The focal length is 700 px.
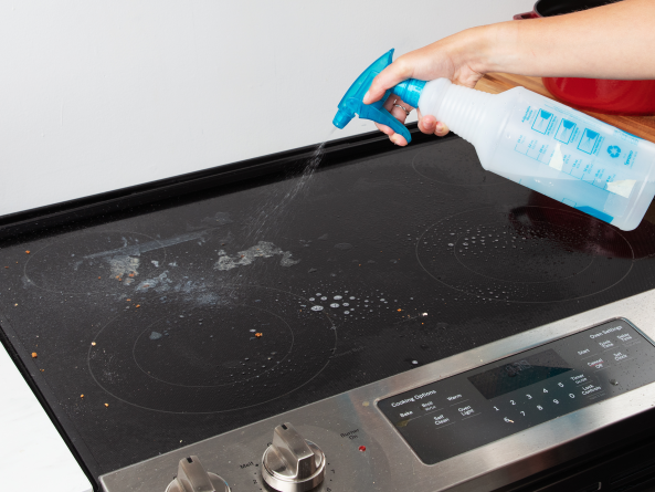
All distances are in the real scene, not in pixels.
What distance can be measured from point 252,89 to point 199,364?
2.36ft

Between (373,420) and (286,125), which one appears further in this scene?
(286,125)

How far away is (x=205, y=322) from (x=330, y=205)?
0.34m

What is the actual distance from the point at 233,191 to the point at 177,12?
0.32m

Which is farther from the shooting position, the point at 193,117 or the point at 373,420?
the point at 193,117

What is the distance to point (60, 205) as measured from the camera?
3.52ft

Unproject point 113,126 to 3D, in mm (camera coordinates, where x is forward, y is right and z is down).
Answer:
(1217, -368, -205)

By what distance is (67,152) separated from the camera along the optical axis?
1190 mm

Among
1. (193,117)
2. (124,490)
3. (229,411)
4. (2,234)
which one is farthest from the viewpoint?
(193,117)

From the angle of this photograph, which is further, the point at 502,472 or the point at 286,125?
the point at 286,125

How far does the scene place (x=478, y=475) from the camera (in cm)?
57

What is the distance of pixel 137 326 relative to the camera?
0.82 meters

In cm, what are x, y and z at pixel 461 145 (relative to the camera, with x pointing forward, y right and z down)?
(127, 24, -18)

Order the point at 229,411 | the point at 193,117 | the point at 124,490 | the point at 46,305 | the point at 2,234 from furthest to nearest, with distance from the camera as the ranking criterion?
the point at 193,117, the point at 2,234, the point at 46,305, the point at 229,411, the point at 124,490

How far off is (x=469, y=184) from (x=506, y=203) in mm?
85

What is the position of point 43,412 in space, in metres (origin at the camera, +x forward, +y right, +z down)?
(0.68, -0.27, 0.16)

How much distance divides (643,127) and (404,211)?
45 cm

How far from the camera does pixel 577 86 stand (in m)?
1.20

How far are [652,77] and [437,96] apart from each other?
275mm

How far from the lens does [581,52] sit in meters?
0.85

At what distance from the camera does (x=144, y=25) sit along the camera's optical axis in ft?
3.84

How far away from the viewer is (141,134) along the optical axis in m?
1.25

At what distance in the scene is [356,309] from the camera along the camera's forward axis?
83cm
